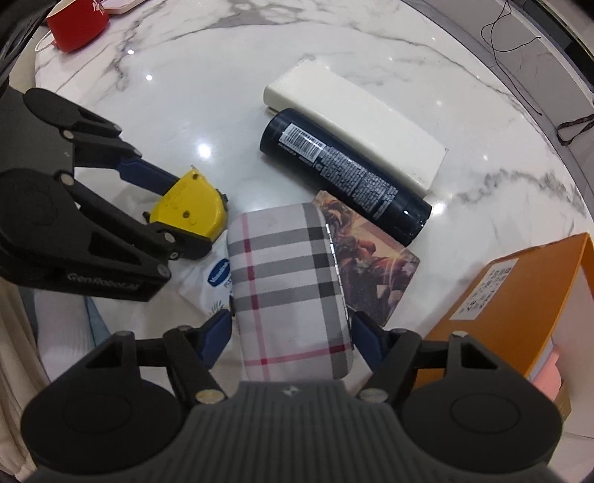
**Need depth of the spot at (250, 68) from the camera. (in millimeters)**
242 millimetres

**How far is the spot at (529, 299) to the spot at (479, 277)? (in millimeters)**
89 millimetres

**How far away from the viewer does the spot at (529, 299) sit? (in millimeters)**
116 millimetres

**I'm trying to tell which is farther from the camera, the spot at (479, 277) or the spot at (308, 276).**
the spot at (479, 277)

**Give me the depth of the spot at (505, 93). (in millimeters)**
275 millimetres

**how far away is the spot at (505, 93) from the spot at (250, 68)
(in millimeters)**
371 millimetres

